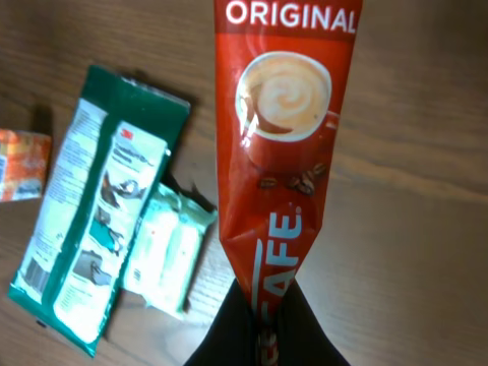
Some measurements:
Align with the orange box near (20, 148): left or right?
A: left
B: right
A
What's the range from the camera to the package near (124, 130)?
A: 33.7 centimetres
B: 78.8 centimetres
C: 51.5 centimetres
D: 120.4 centimetres
A
Should the jaws be shifted right to match up with the package near (124, 130)?
A: No
B: Yes
A
